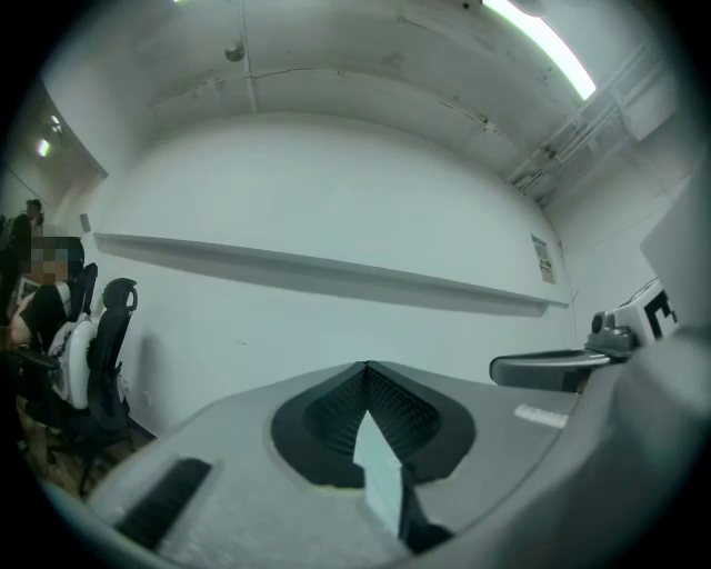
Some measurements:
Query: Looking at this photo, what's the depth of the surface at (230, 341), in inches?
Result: around 30.0 in
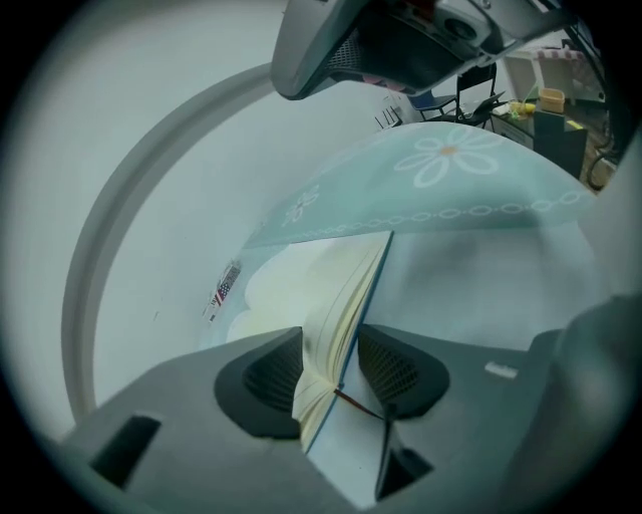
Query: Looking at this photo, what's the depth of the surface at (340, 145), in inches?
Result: around 46.5 in
